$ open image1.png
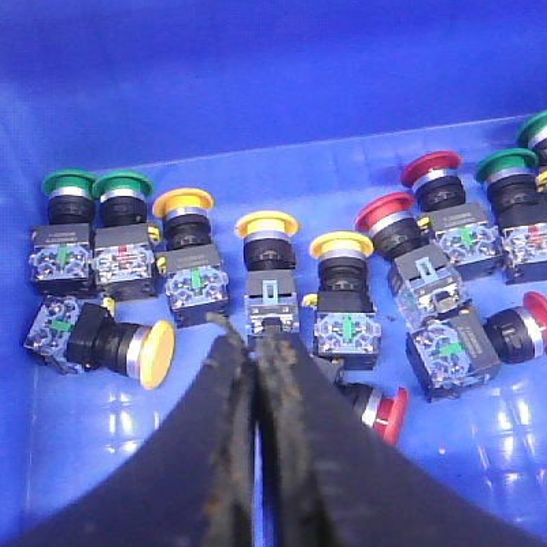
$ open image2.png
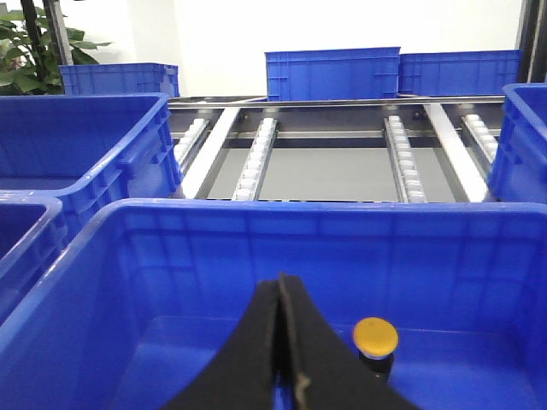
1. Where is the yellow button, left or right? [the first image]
left
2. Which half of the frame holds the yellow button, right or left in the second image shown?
right
